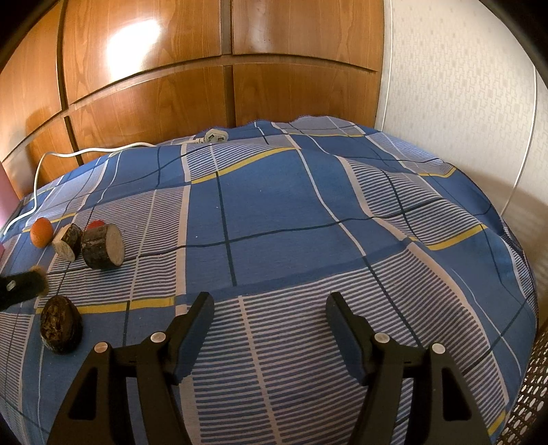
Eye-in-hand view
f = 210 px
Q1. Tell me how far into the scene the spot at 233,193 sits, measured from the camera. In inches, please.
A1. approximately 8.1 inches

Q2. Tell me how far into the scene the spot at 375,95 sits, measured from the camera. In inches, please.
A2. approximately 16.0 inches

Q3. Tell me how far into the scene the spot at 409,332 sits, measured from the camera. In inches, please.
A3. approximately 3.8 inches

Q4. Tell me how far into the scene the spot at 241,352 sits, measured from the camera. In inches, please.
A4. approximately 3.8 inches

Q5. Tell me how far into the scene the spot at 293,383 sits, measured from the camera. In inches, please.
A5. approximately 3.3 inches

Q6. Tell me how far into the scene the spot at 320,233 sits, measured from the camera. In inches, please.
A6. approximately 6.4 inches

